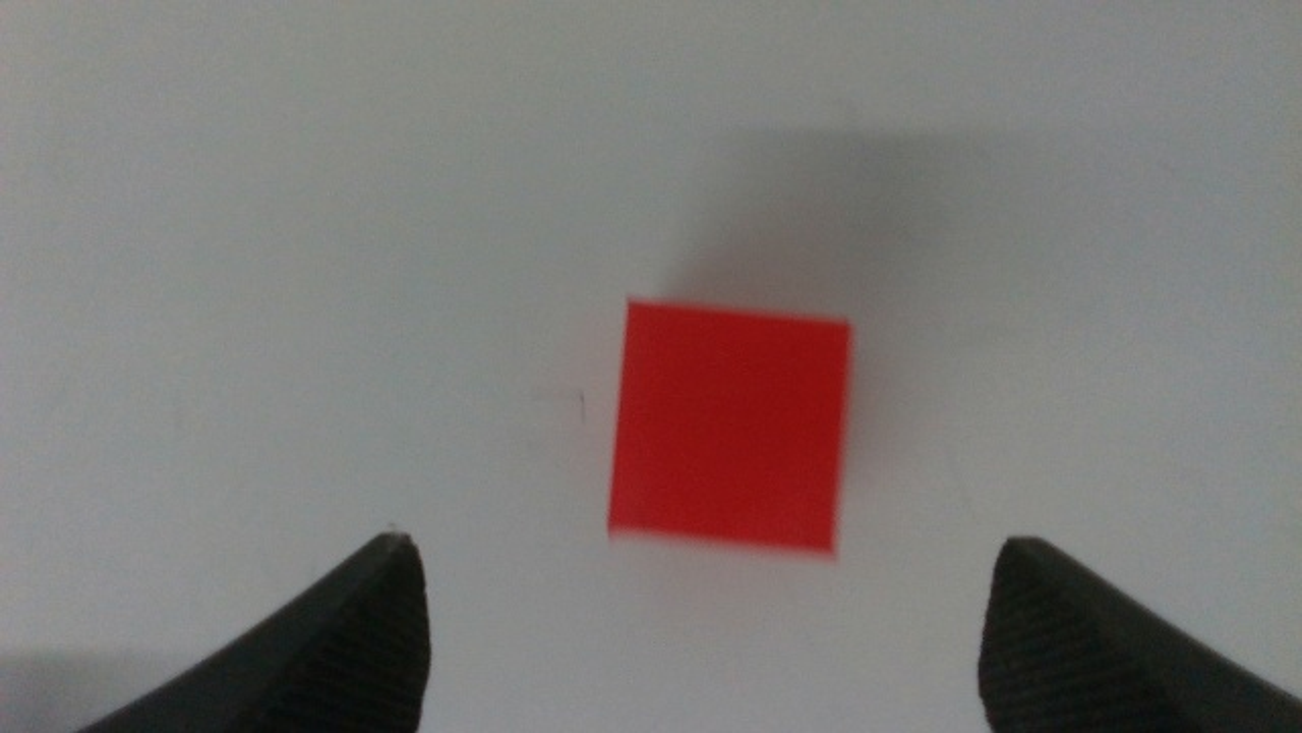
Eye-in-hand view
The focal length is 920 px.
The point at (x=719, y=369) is 4.5 cm above the table.
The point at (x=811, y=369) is 4.5 cm above the table.
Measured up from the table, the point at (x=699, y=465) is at 4.6 cm.
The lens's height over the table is 24.7 cm.
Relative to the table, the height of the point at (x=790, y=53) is 0.0 cm.
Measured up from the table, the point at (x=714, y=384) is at 4.5 cm.
